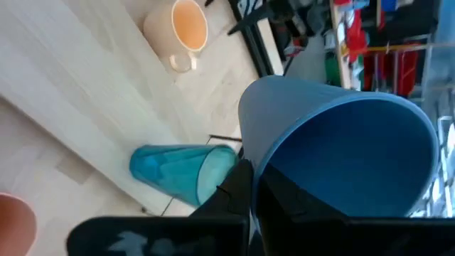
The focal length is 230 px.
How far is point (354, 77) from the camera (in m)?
2.653
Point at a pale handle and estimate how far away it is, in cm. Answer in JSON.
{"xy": [193, 60], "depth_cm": 41.6}
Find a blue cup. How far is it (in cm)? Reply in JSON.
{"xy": [348, 141], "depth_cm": 13.9}
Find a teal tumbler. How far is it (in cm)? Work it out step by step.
Location: (183, 169)
Edges: (183, 145), (183, 200)
Apparent size = 200 - 145 = 55 px
Physical size ≈ 7.2 cm
Distance = focal length × physical size / apparent size = 230 × 7.2 / 55 = 30.1 cm
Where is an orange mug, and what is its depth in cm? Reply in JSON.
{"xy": [18, 219], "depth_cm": 28.2}
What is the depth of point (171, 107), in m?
0.422
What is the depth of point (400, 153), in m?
0.112
